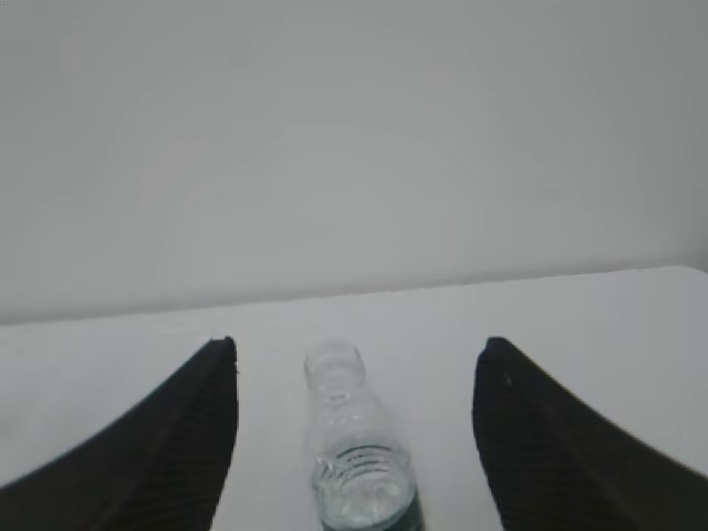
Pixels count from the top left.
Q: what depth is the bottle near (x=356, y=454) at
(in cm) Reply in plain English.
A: Relative to the camera, the bottle near (x=356, y=454) sits at a depth of 28.5cm.
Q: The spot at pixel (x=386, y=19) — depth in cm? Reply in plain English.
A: The spot at pixel (x=386, y=19) sits 47.5cm from the camera.
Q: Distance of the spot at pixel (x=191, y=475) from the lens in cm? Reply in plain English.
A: The camera sees the spot at pixel (x=191, y=475) at a depth of 9.2cm.
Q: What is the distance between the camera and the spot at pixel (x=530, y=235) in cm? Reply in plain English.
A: The camera sees the spot at pixel (x=530, y=235) at a depth of 58.2cm.
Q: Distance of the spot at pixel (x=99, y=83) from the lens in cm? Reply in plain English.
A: In camera coordinates, the spot at pixel (x=99, y=83) has a depth of 51.3cm.
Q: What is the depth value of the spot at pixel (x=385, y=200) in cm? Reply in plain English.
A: The camera is separated from the spot at pixel (x=385, y=200) by 56.7cm.
